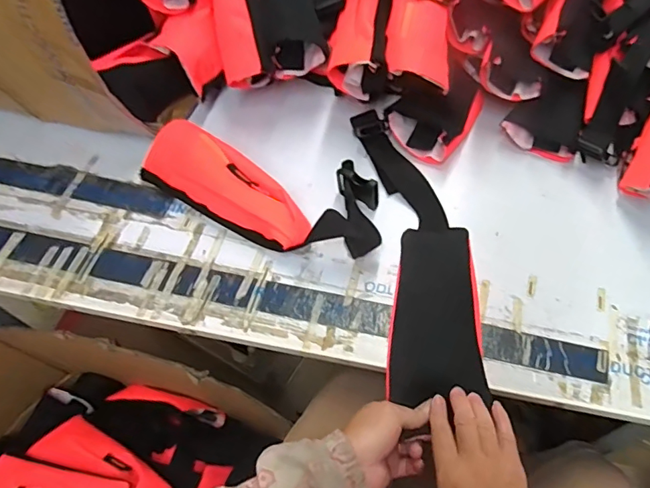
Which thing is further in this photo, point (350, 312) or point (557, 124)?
point (557, 124)

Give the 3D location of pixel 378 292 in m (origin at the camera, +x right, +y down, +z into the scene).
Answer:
(0.065, 0.056, 0.557)

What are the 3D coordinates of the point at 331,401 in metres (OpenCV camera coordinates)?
(0.012, 0.199, 0.611)

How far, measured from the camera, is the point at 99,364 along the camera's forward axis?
3.237ft

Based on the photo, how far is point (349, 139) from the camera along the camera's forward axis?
2.269 feet

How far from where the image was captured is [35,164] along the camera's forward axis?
70.2cm

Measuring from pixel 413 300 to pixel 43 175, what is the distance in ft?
1.621

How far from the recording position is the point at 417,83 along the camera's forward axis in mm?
654

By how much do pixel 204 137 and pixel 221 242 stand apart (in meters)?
0.131

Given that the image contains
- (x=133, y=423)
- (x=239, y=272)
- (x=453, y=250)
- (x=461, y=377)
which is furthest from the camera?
(x=133, y=423)

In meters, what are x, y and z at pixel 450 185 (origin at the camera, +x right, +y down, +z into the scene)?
(0.170, -0.079, 0.631)

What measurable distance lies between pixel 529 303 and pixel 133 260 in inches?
18.29

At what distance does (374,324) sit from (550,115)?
0.374 meters

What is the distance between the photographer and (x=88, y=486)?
2.606 ft

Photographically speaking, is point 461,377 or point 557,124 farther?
point 557,124

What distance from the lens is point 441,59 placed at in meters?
0.607

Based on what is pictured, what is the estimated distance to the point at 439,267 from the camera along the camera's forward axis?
0.522 metres

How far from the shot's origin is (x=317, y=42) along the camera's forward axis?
656 millimetres

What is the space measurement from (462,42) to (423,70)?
0.243ft

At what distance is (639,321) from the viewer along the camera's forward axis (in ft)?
1.630

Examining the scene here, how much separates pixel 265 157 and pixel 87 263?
24.6 centimetres

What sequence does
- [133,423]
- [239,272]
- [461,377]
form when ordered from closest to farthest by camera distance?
[461,377] → [239,272] → [133,423]

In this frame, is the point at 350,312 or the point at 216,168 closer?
the point at 350,312
